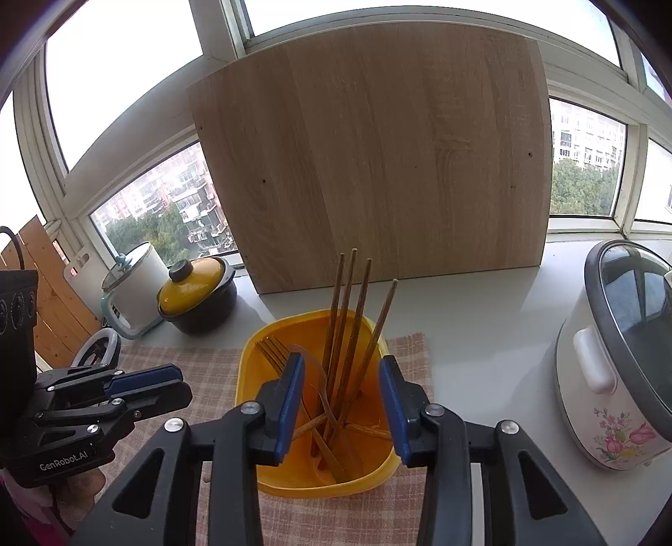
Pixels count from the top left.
The estimated depth of the point at (463, 162) from the camera is 30.3 cm.
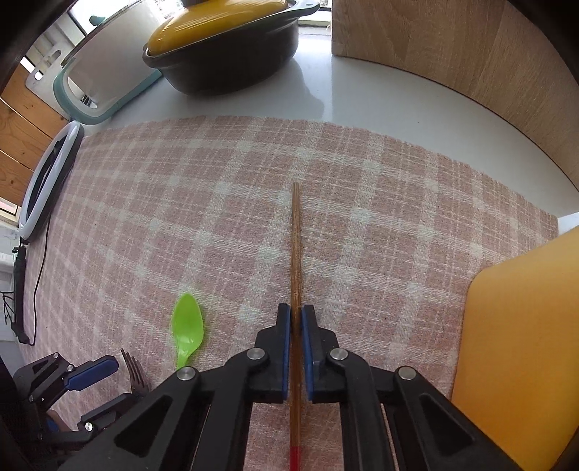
The estimated depth of the point at (275, 341) from the camera is 8.8 cm.
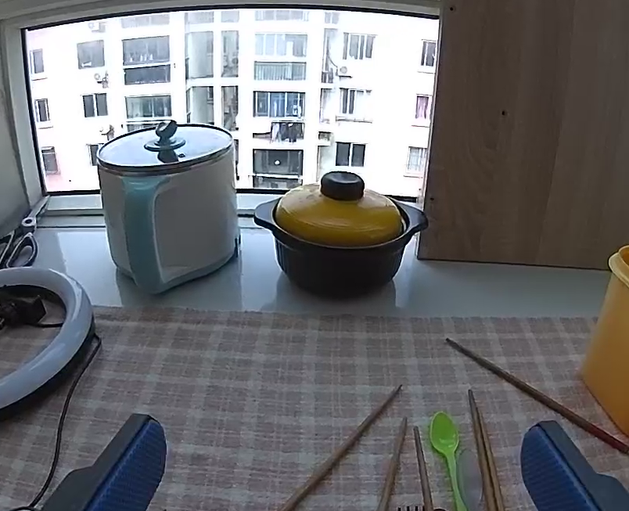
The estimated depth of the point at (310, 226) from the camera is 51.8 cm.
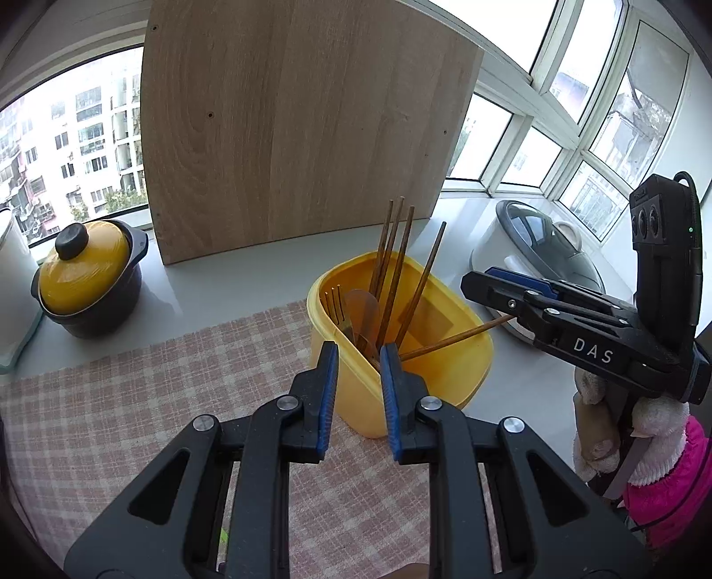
The estimated depth of the point at (140, 343) from the camera is 25.1 cm.
